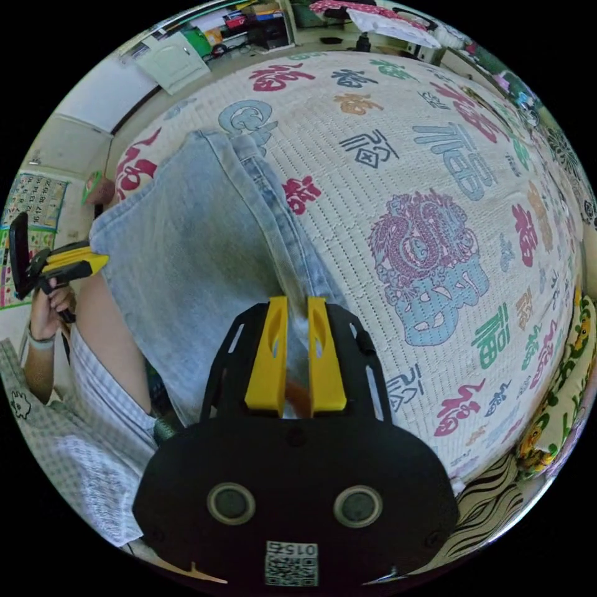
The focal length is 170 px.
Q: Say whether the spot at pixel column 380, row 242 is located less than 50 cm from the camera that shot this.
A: Yes
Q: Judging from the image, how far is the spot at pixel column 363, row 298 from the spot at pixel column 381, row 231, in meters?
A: 0.096
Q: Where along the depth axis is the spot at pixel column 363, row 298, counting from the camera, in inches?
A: 9.0
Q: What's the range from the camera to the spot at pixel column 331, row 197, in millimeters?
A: 214
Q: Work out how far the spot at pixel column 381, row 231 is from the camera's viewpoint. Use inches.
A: 8.4
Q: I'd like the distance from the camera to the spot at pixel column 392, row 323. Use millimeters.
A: 230
